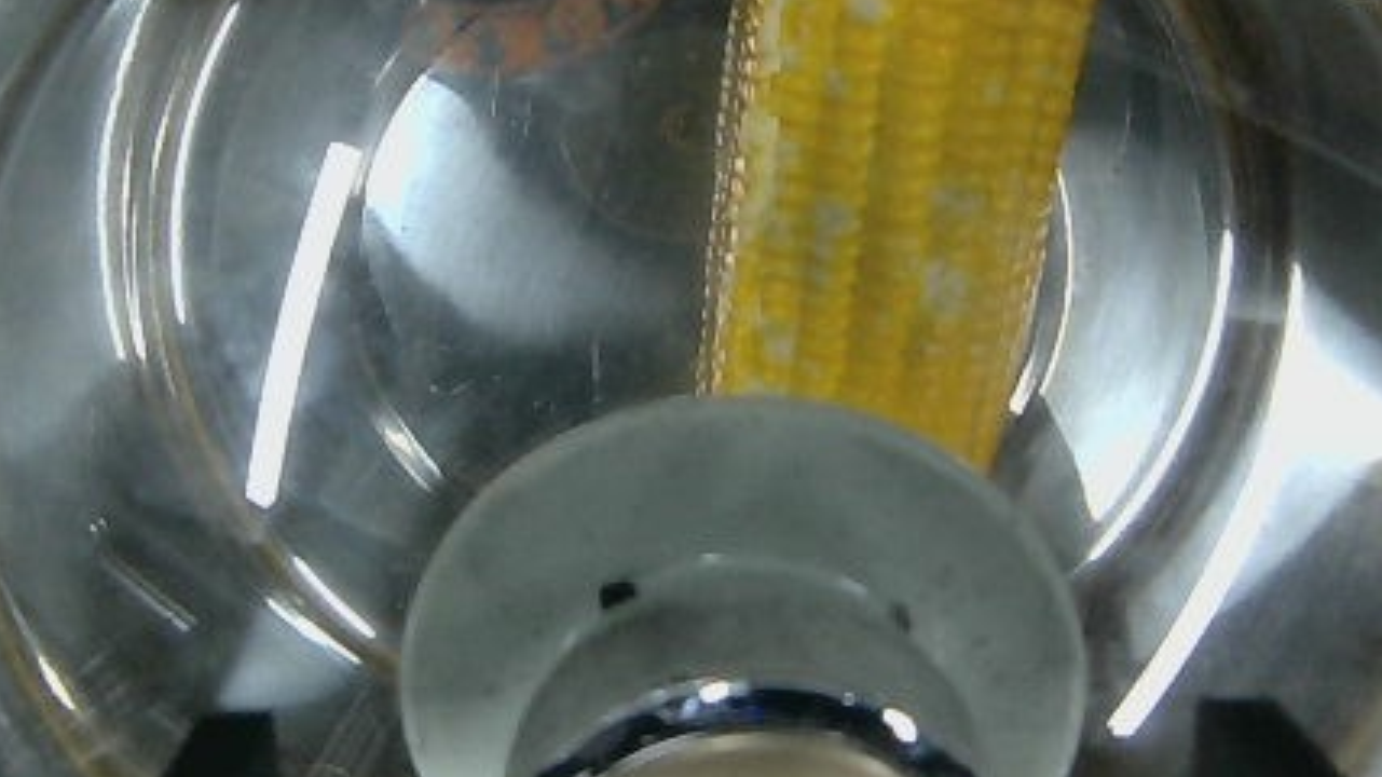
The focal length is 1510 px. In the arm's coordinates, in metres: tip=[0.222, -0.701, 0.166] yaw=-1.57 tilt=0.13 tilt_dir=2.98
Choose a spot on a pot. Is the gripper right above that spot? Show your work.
Pot: at (150, 289)
Going straight down, the gripper lands at: (725, 736)
Error right in the picture ~ -0.092 m
Error up in the picture ~ 0.020 m
Picture right, in the arm's axes = (cos(yaw), sin(yaw)) = (cos(-1.57), sin(-1.57)) = (0.001, -1.000)
Picture up, in the arm's axes = (-sin(yaw), cos(yaw)) = (1.000, 0.001)
Move = error right * picture right + error up * picture up = -0.092 * (0.001, -1.000) + 0.020 * (1.000, 0.001) = (0.020, 0.092) m
Goal = tip + move = (0.222, -0.701) + (0.020, 0.092) = (0.242, -0.609) m
Distance to move = sqrt(0.020**2 + 0.092**2) = 0.094 m
Lined up (within 0.02 m)? 0.094 >= 0.02, so no
